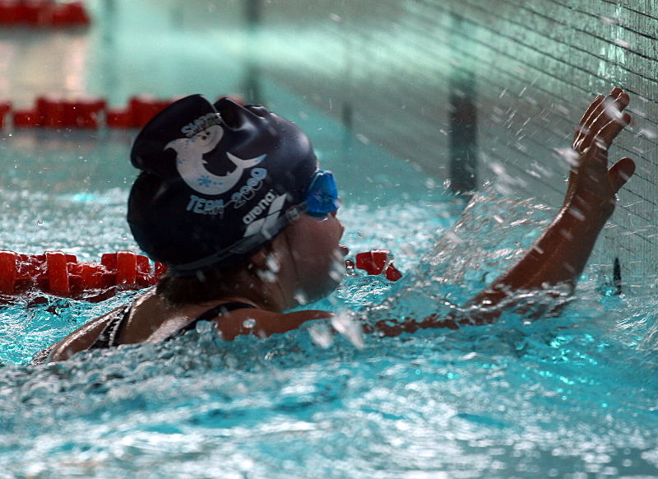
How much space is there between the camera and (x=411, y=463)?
248 cm

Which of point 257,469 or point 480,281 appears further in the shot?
point 480,281

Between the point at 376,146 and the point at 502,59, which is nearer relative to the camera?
the point at 502,59

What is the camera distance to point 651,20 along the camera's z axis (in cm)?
510

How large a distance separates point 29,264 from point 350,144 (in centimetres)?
610

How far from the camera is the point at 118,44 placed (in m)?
23.3

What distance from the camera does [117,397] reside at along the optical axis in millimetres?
3086

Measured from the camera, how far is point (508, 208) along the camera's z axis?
5.23 metres

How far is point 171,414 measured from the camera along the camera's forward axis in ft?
9.44

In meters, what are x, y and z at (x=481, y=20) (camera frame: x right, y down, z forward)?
(0.78, -1.12, 9.57)

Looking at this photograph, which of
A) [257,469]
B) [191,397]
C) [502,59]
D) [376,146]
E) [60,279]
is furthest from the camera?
[376,146]

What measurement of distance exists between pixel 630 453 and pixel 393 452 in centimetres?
35

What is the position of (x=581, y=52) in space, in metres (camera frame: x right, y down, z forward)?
(0.86, -0.63, 6.35)

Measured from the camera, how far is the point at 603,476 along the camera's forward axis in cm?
244

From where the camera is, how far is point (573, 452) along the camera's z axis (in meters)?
2.60

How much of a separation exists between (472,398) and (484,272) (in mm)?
1686

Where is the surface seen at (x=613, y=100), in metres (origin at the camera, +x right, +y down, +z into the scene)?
(0.54, -0.26, 3.58)

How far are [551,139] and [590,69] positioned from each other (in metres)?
0.98

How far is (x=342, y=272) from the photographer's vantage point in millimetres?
3701

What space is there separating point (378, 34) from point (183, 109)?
1083 centimetres

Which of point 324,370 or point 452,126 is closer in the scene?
point 324,370

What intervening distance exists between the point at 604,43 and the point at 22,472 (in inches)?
147

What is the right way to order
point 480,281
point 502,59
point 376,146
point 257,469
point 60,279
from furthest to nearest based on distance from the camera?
point 376,146
point 502,59
point 60,279
point 480,281
point 257,469
